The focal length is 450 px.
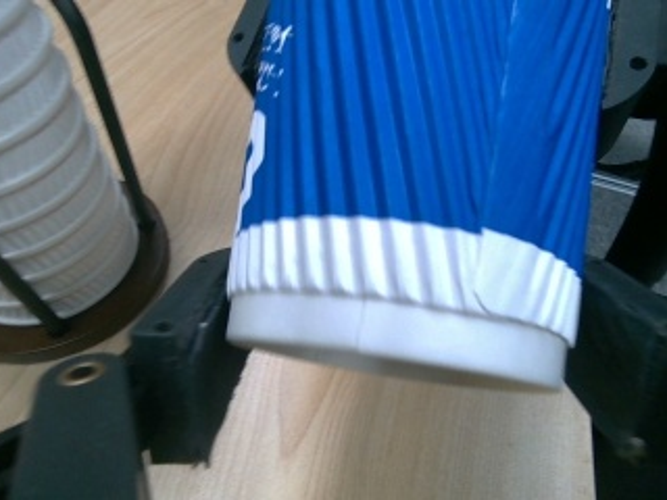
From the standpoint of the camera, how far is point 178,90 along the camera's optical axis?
0.326 metres

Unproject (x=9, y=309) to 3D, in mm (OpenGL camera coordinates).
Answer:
(-133, -24, -189)

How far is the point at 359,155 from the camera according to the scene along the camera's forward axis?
61 mm

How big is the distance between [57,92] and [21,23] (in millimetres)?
23

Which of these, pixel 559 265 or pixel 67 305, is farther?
pixel 67 305

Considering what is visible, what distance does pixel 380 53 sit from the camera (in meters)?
0.061

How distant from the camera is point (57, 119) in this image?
152mm

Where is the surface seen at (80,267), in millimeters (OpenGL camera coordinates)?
(-104, -7, -188)

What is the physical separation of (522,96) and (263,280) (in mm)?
44

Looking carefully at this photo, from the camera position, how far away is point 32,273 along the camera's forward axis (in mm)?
173

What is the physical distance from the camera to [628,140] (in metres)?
1.315

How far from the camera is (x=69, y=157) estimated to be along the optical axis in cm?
16.2

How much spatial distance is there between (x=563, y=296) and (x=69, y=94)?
0.167 metres

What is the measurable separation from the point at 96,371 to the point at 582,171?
77 millimetres

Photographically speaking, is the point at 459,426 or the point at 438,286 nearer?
the point at 438,286

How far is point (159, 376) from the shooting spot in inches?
2.71

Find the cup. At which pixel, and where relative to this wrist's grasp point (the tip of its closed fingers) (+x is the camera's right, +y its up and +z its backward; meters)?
(405, 209), offset (-0.004, 0.013, 0.055)

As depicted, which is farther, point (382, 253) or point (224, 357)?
point (224, 357)

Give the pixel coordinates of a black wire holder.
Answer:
(101,103)
